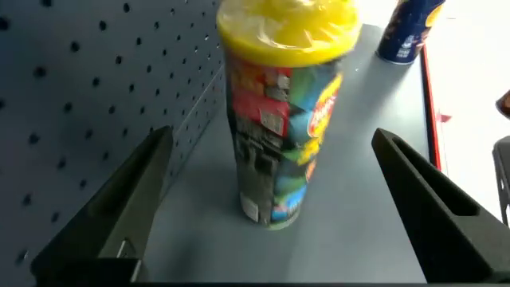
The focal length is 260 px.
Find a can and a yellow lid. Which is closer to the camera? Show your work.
Can: at (415, 12), depth: about 38.5 cm
Yellow lid: at (282, 33), depth: about 11.3 cm
Comparison: 11.3 < 38.5
Closer to the camera: yellow lid
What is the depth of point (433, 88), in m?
0.404
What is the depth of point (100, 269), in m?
0.062
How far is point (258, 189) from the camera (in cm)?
21.5
